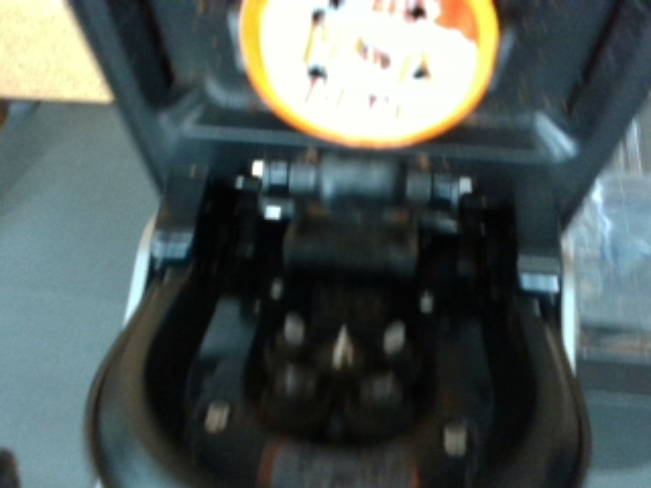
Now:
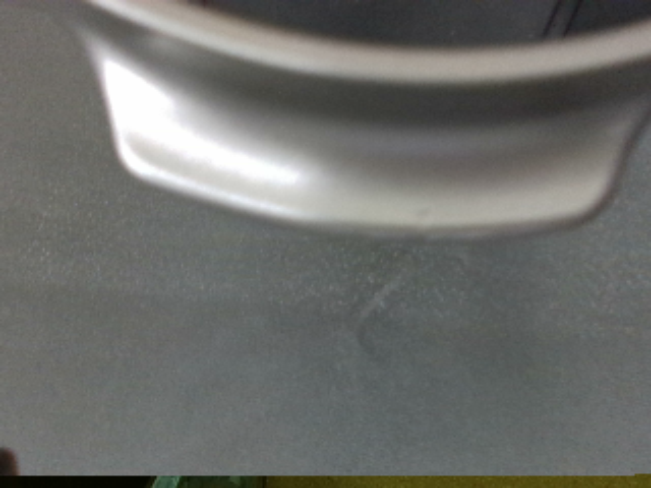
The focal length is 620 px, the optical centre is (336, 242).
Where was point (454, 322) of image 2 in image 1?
out of view
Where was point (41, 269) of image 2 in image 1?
out of view
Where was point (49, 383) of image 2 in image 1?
out of view
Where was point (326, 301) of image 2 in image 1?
out of view
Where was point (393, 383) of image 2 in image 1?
out of view
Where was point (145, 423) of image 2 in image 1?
out of view
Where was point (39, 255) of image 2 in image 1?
out of view
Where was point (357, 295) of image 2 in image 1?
out of view
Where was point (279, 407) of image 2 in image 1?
out of view
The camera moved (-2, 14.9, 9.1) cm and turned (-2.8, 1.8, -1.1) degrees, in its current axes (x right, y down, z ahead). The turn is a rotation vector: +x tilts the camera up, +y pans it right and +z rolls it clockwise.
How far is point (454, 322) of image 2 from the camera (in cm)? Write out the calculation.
Same point in image 1: out of view, so can't triangulate
Depth ≈ 27.6 cm
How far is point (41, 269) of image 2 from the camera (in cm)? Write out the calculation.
Same point in image 1: out of view, so can't triangulate
Depth ≈ 28.7 cm
